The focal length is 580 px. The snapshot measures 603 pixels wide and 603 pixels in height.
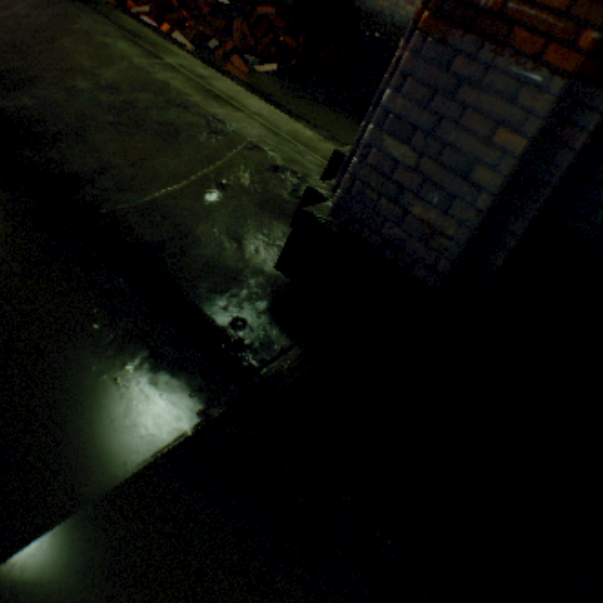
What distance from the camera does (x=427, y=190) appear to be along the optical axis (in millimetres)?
2719

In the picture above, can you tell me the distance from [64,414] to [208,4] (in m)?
6.76

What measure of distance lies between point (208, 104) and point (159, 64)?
2.27 feet

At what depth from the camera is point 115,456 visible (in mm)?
2161

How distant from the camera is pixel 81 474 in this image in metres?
2.05

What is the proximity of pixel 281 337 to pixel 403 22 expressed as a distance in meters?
6.81

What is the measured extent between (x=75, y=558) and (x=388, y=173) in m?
1.99

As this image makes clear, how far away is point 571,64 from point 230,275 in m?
1.81

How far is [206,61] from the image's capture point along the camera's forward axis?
6089mm

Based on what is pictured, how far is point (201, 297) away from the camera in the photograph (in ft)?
9.28

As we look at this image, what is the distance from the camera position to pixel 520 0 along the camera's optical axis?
7.42ft

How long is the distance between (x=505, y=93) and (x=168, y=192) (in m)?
1.93

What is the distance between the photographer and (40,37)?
4174 mm

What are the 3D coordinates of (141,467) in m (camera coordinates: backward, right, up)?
(-2.17, -0.58, -0.57)

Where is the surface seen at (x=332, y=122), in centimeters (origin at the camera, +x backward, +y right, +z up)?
(-650, 34, 206)

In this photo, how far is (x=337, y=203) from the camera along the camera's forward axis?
2986 mm

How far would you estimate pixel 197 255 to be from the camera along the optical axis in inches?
121

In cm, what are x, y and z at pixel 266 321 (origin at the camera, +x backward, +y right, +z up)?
(-288, -18, -8)

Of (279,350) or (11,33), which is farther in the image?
(11,33)
